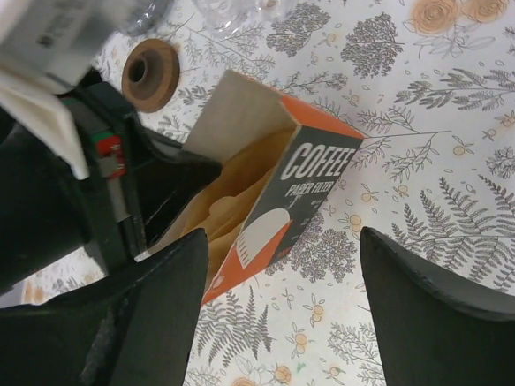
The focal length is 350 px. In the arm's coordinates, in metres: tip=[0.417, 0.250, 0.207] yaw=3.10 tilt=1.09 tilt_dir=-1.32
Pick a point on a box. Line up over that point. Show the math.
Box: at (244, 110)
Going straight down, the gripper lands at: (387, 240)
Gap right in the image ≈ -0.044 m
Gap up in the image ≈ 0.077 m
Image right, in the arm's axes = (cos(yaw), sin(yaw)) = (cos(3.10), sin(3.10)) = (-0.999, 0.042)
Image up, in the arm's axes = (-sin(yaw), cos(yaw)) = (-0.042, -0.999)
Move = gap right · image right + gap up · image up = -0.044 · (-0.999, 0.042) + 0.077 · (-0.042, -0.999) = (0.041, -0.079) m
Goal = tip + move = (0.417, 0.250) + (0.041, -0.079) = (0.458, 0.171) m
Length of the move = √(0.041² + (-0.079)²) = 0.089 m
Lined up to begin with (within 0.02 m)? 0.089 ≥ 0.02, so no
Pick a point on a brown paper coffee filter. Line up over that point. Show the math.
Brown paper coffee filter: at (246, 167)
Going straight down, the gripper lands at: (387, 240)
Gap right in the image ≈ -0.066 m
Gap up in the image ≈ 0.051 m
Image right, in the arm's axes = (cos(yaw), sin(yaw)) = (cos(3.10), sin(3.10)) = (-0.999, 0.042)
Image up, in the arm's axes = (-sin(yaw), cos(yaw)) = (-0.042, -0.999)
Move = gap right · image right + gap up · image up = -0.066 · (-0.999, 0.042) + 0.051 · (-0.042, -0.999) = (0.064, -0.054) m
Goal = tip + move = (0.417, 0.250) + (0.064, -0.054) = (0.481, 0.196) m
Length of the move = √(0.064² + (-0.054)²) = 0.084 m
Lined up to begin with (within 0.02 m)? 0.084 ≥ 0.02, so no
